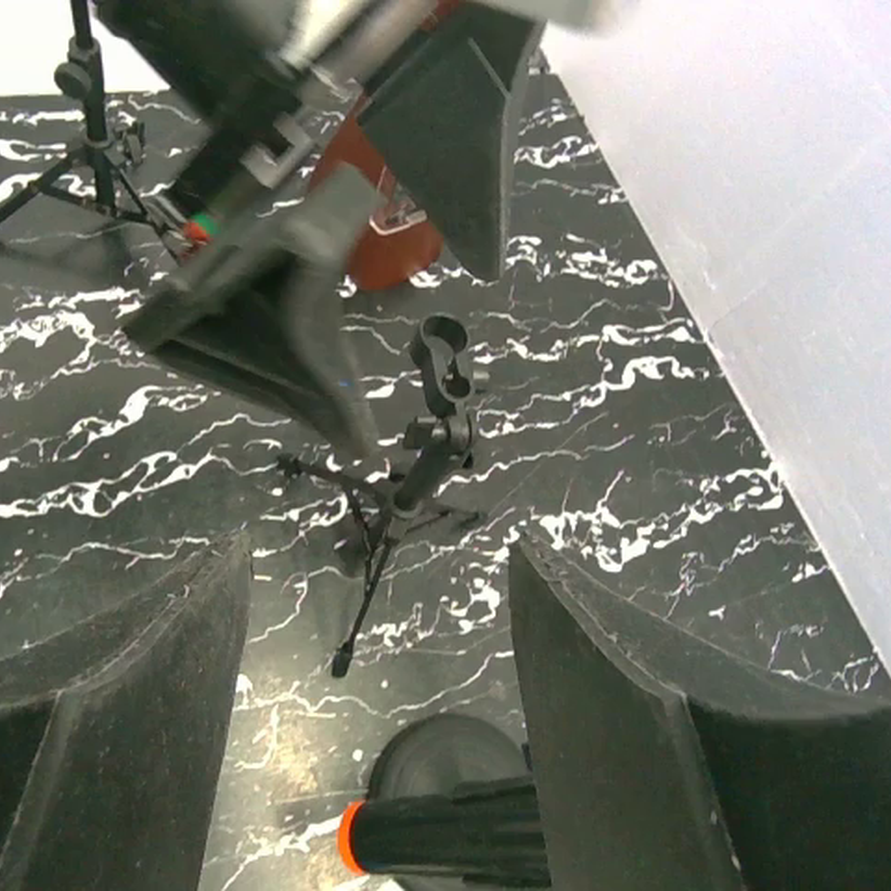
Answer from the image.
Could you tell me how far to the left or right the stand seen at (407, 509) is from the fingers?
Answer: right by 14 millimetres
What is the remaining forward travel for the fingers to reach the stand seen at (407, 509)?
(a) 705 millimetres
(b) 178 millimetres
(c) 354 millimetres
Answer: b
